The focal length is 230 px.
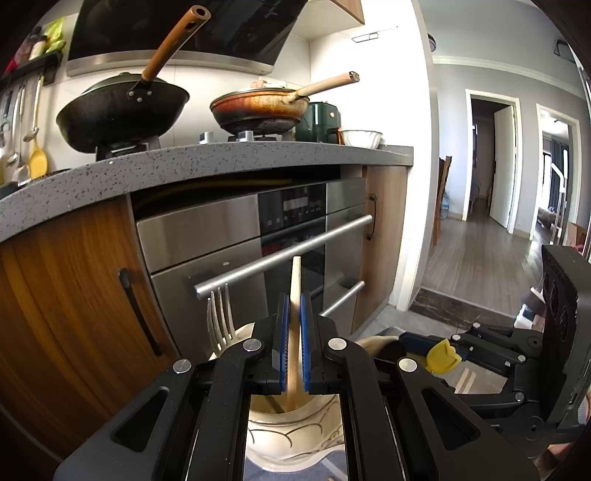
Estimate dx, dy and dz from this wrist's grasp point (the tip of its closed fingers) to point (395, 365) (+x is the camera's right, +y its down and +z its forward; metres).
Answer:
(0.035, 0.007, -0.065)

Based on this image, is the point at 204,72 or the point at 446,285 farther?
the point at 446,285

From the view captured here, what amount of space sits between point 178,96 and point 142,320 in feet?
1.478

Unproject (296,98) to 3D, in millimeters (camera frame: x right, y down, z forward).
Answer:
(3, -399, 532)

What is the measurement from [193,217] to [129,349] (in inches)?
9.02

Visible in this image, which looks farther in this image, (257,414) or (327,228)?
(327,228)

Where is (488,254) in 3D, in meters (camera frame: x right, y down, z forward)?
(1.947, 0.098, 1.682)

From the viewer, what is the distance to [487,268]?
1.450 metres

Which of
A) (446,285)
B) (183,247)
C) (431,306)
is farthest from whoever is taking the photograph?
(446,285)

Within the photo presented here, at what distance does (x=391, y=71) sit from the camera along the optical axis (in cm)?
76.5

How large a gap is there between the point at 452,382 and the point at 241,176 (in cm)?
103.3

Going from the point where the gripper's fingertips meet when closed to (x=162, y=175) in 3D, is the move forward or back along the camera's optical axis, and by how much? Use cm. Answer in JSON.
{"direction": "forward", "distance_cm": 9.3}

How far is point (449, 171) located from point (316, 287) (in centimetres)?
333.0

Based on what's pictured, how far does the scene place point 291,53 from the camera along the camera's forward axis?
931 millimetres

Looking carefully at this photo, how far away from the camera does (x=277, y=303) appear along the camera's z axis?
0.475 metres

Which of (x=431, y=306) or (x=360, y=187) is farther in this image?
(x=431, y=306)

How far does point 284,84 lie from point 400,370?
49.76 inches

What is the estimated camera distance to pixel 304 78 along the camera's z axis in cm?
105.0

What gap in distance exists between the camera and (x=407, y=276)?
3.485 feet

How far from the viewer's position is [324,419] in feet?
0.362

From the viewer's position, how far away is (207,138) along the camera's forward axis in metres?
0.398

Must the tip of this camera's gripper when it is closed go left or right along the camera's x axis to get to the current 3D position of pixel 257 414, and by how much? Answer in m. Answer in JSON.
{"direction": "left", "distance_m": 0.020}

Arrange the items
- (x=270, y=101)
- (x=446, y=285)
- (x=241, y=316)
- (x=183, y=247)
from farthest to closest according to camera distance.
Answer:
(x=446, y=285)
(x=270, y=101)
(x=241, y=316)
(x=183, y=247)

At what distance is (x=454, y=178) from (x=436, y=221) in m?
1.486

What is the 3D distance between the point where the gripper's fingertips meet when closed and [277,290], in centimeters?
34.3

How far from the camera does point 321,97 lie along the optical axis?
3.544 feet

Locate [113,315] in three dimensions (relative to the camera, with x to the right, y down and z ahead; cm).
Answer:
(-24.9, 9.7, 22.8)
